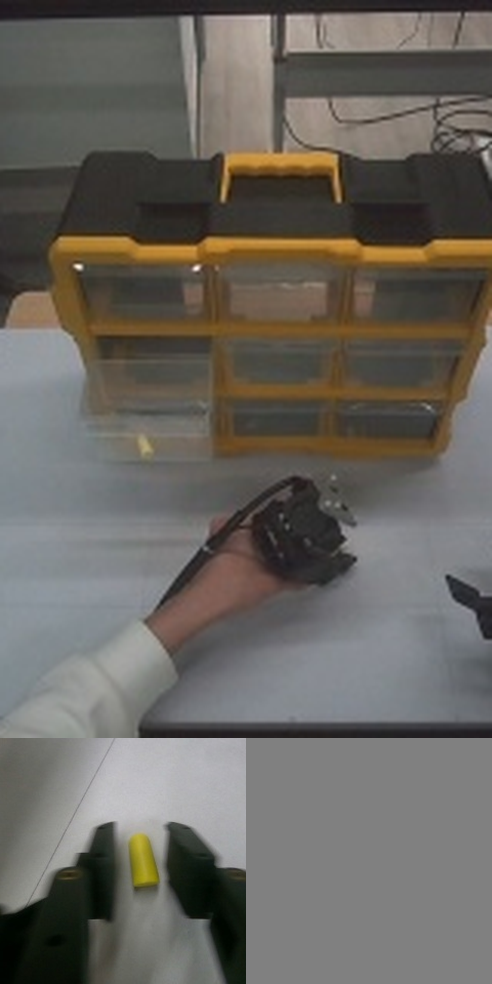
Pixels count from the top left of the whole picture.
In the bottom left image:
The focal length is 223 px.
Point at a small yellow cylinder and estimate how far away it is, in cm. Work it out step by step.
Position in the image: (143, 861)
Endpoints: (138, 833), (147, 887)
Size in pixels = √((147 - 138)² + (887 - 833)²) = 55 px
Real size ≈ 2.5 cm
Depth = focal length · real size / size in pixels = 223 · 2.5 / 55 = 10.1 cm
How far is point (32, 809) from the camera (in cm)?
11.2
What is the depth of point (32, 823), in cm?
11.0
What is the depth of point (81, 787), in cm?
11.7
